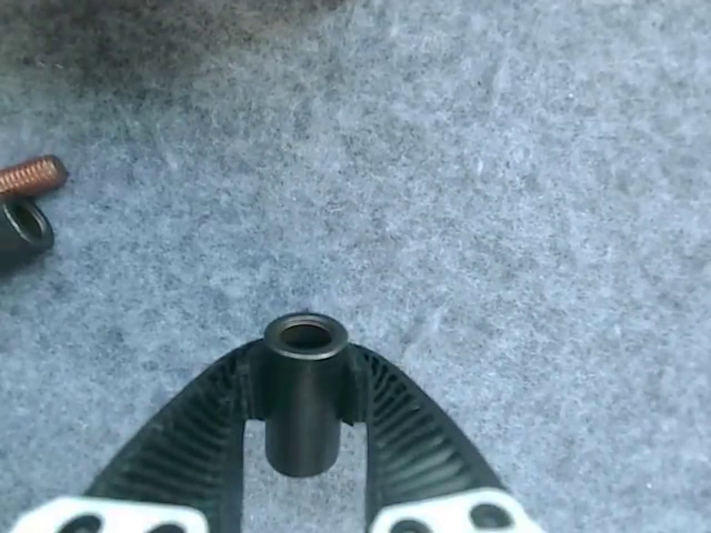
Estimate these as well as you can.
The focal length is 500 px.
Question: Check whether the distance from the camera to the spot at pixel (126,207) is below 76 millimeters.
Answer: No.

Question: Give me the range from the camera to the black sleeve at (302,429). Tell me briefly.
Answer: 116 millimeters.

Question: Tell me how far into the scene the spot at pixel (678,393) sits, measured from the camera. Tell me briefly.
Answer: Roughly 146 millimeters.

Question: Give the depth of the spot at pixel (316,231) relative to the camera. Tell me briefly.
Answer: Maybe 152 millimeters.

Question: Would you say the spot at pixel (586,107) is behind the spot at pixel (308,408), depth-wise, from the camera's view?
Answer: Yes.

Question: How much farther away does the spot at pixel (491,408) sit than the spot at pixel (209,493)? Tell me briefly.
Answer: The spot at pixel (491,408) sits 64 millimeters further back.

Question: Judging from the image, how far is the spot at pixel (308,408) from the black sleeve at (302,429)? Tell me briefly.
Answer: I'd say 6 millimeters.

